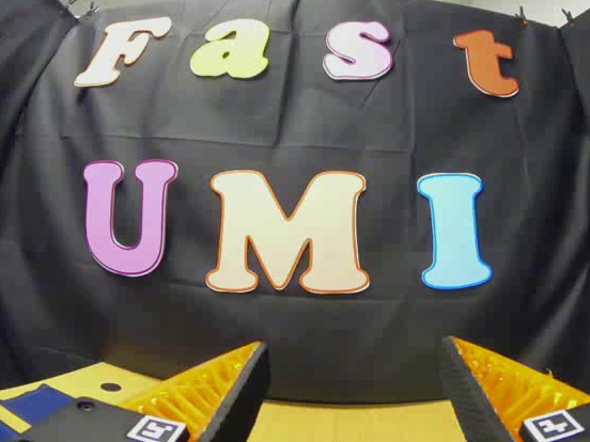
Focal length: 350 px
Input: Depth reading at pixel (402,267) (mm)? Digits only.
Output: 710
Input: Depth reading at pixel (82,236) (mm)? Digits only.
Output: 791
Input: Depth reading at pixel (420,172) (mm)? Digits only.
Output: 749
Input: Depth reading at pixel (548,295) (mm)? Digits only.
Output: 669
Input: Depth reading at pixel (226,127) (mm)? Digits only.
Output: 811
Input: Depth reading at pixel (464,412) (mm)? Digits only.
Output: 98
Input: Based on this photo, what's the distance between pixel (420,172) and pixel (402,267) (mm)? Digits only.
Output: 257
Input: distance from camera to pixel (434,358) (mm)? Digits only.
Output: 673
